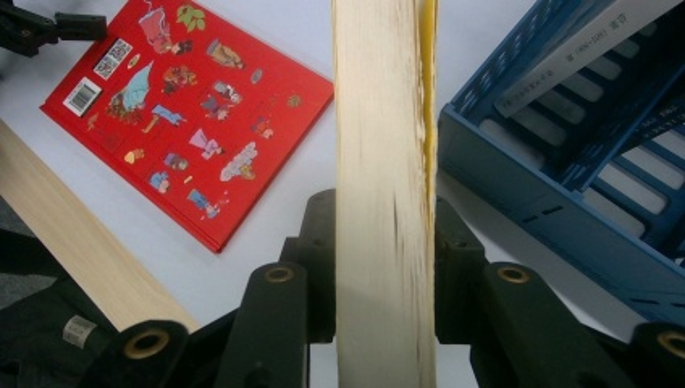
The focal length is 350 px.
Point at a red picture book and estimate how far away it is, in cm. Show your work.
Position in the image: (191, 105)
Opposite edges: (128, 182), (240, 30)
Size in the image = √((240 − 128)² + (182 − 30)²) = 189 px
True size ≈ 17.4 cm
Distance from the camera = focal length × true size / size in the image = 350 × 17.4 / 189 = 32.2 cm
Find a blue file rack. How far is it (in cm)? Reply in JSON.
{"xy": [629, 259], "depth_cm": 18.9}
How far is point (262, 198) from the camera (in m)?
0.302
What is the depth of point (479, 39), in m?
0.303
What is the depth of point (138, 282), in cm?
32.5
